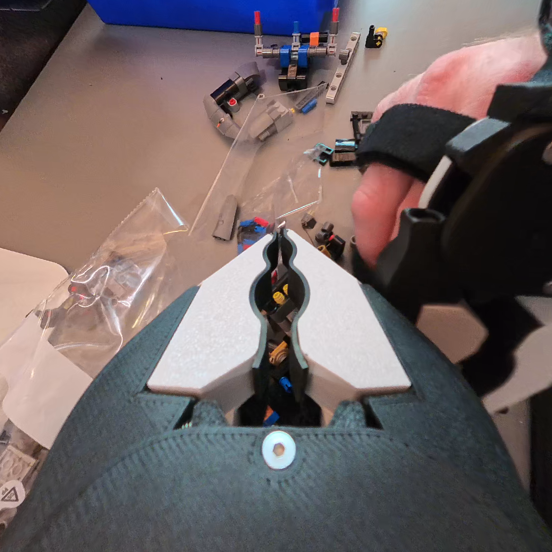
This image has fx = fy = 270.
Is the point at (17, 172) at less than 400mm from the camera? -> Yes.
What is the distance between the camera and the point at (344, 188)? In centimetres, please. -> Somewhere near 21.6cm.
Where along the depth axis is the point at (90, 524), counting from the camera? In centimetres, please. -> 4.4cm or so.
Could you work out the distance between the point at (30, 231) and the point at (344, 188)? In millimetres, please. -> 282mm or so.
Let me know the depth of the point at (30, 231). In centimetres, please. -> Estimated at 24.9cm.
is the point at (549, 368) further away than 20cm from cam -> No.
